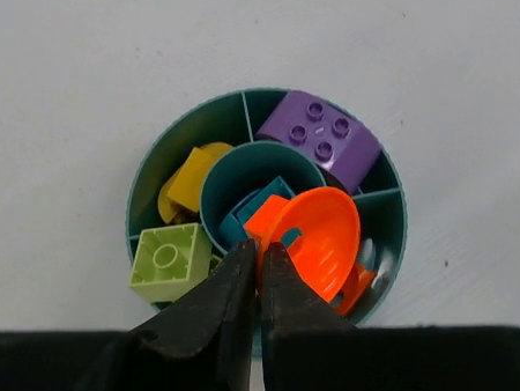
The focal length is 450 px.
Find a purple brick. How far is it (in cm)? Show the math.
Position in the image: (304, 123)
Endpoints: (275, 108), (370, 166)
Span in the image = sqrt((370 - 275)^2 + (166 - 108)^2) = 111 px
Physical span: about 5.9 cm
Distance from the camera = focal length * physical span / span in the image = 450 * 5.9 / 111 = 23.9 cm
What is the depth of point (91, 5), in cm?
38.7
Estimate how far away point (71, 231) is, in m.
0.334
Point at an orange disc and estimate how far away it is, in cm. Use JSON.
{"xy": [320, 218], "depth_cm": 15.6}
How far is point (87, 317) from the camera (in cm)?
31.7
